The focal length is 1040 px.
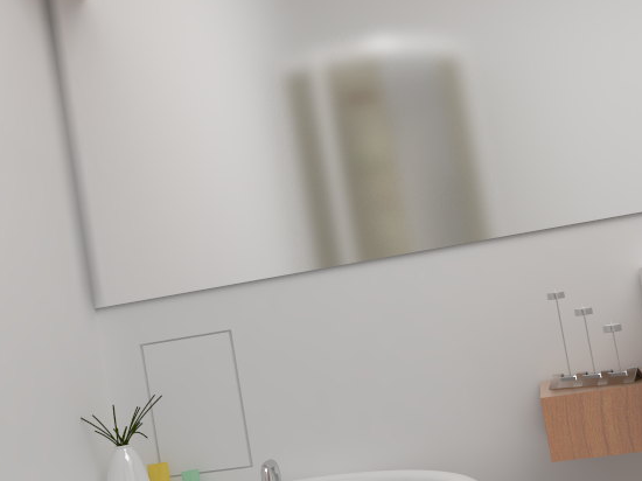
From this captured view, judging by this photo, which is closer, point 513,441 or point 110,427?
point 513,441

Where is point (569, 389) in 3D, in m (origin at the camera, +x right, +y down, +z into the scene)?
(0.49, 0.29, 2.08)

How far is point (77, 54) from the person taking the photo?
2.60 m

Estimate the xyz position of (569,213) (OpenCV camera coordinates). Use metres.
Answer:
(0.55, -0.06, 2.34)

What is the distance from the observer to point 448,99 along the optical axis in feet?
7.90

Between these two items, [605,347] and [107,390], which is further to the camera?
[107,390]

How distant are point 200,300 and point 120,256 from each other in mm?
234

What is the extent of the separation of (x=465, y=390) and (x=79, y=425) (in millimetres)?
892

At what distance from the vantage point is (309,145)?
247cm

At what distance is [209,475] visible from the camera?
2491 millimetres

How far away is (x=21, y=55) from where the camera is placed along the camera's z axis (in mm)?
2421

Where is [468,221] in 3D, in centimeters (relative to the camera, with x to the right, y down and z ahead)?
(33, -4, 239)

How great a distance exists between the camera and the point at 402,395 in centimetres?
241

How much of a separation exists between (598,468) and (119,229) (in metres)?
1.25

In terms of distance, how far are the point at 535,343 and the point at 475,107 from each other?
548 millimetres

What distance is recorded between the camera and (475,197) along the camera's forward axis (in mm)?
2385

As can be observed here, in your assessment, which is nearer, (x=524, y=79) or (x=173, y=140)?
(x=524, y=79)

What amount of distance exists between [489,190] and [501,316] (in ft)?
0.94

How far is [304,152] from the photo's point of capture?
2471mm

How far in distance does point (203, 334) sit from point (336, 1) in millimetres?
859

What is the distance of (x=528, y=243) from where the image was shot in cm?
237
